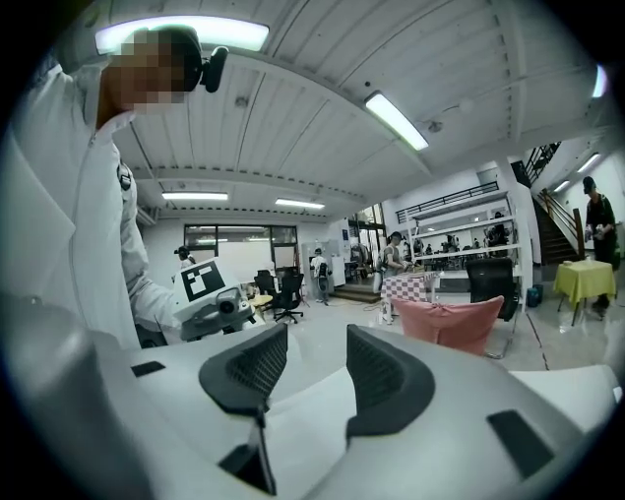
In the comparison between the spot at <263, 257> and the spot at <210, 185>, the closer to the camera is the spot at <210, 185>.
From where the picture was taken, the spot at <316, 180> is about 343 cm away.
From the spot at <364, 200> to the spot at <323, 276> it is 281 cm.
